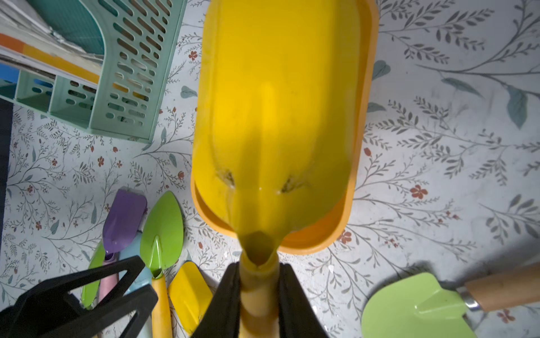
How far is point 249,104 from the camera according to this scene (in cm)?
7.1

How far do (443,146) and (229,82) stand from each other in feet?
0.800

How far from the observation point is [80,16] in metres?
0.197

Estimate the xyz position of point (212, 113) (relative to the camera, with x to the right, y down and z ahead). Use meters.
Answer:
(-0.020, -0.019, 0.075)

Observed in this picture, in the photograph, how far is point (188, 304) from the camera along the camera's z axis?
0.251 meters

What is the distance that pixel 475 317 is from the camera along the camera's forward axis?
191mm

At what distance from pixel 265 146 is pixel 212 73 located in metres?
0.036

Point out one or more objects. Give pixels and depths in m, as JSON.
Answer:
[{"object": "yellow plastic toy shovel", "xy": [277, 117], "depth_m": 0.070}]

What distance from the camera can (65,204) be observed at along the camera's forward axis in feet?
1.198

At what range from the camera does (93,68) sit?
222 mm

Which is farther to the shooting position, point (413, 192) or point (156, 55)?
point (156, 55)

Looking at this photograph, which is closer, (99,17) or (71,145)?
(99,17)

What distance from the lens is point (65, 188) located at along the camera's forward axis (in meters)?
0.367

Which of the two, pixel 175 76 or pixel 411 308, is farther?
pixel 175 76

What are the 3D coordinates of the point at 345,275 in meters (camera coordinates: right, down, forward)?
(0.100, 0.121, 0.224)

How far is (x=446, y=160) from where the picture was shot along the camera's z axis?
20.1 cm

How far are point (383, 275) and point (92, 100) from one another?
0.456 meters

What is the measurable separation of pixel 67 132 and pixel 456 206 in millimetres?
618
